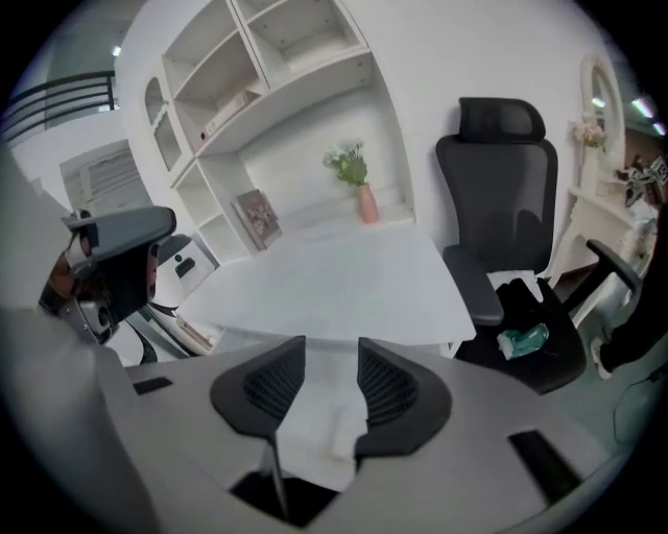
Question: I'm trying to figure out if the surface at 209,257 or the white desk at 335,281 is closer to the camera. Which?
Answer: The white desk at 335,281 is closer.

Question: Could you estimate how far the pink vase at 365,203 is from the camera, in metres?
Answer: It's about 0.516 metres away.

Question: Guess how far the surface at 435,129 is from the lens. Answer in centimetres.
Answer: About 42.7 centimetres from the camera.

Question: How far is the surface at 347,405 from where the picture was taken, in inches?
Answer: It's 9.4 inches away.

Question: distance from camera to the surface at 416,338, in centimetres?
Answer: Looks like 19.4 centimetres.

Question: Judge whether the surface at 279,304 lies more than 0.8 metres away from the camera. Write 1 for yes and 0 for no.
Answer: 0

